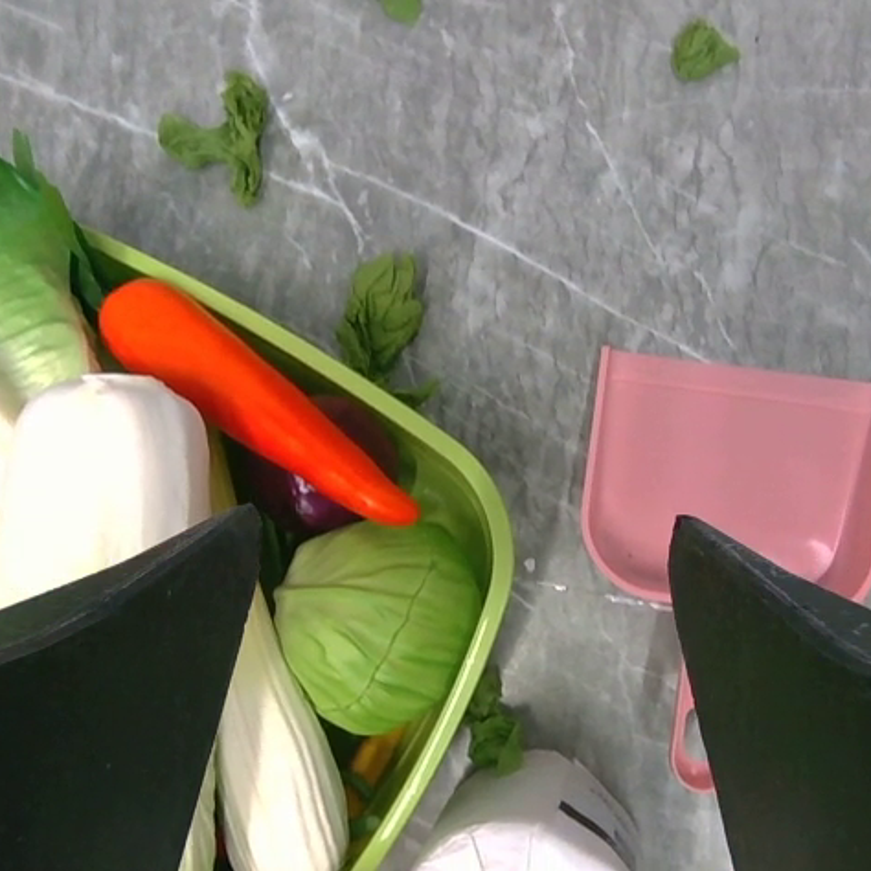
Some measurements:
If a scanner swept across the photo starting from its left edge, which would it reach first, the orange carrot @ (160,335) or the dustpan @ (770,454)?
the orange carrot
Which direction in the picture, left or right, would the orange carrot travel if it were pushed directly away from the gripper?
left
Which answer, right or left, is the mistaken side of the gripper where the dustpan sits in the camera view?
left
